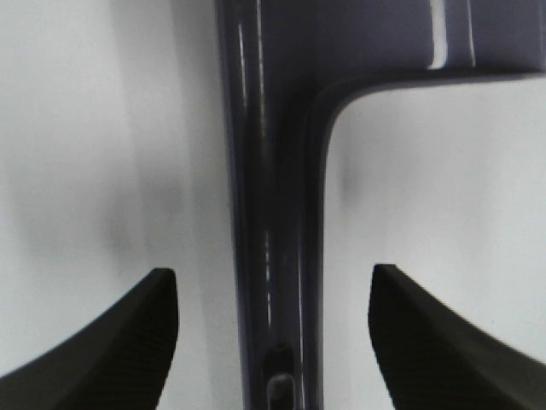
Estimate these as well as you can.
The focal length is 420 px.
Can you tell how far the surface at (x=507, y=43) is from the camera, in cm? A rough figure will do. Reply in plain English. Maybe 16 cm.
Let me check the distance from the surface at (x=507, y=43) to the surface at (x=136, y=161). I need it in cm. A rough figure will do. Reply in plain English. Close to 15 cm.
Tell me the distance from the viewpoint to the surface at (x=84, y=146). I need it in cm. A rough figure will do. Reply in plain English. About 15 cm.
How far is the surface at (x=468, y=292) to the surface at (x=119, y=354), in cm? A rough figure will do. Reply in plain English. My estimate is 16 cm.
How far from the surface at (x=193, y=134) is the surface at (x=84, y=146), in cm? A rough figure will do. Reply in plain English. 4 cm
